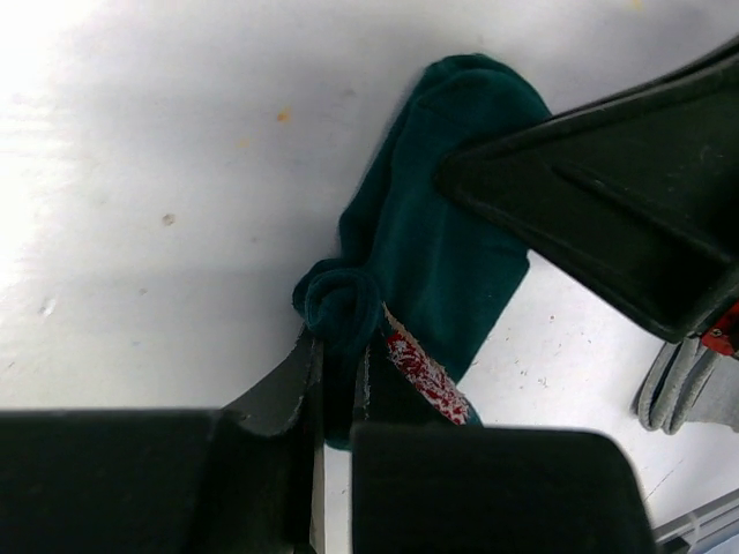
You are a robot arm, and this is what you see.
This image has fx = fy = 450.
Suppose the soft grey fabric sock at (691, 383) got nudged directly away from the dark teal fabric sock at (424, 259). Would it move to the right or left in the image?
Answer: Right
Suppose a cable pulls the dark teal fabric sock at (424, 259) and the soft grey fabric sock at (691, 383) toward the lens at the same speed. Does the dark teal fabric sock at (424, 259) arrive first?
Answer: Yes
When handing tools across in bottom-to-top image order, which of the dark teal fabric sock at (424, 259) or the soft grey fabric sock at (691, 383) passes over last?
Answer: The dark teal fabric sock
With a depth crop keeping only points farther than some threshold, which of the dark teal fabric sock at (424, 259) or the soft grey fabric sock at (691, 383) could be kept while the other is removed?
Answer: The soft grey fabric sock
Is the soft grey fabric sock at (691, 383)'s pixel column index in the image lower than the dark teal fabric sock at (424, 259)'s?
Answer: No
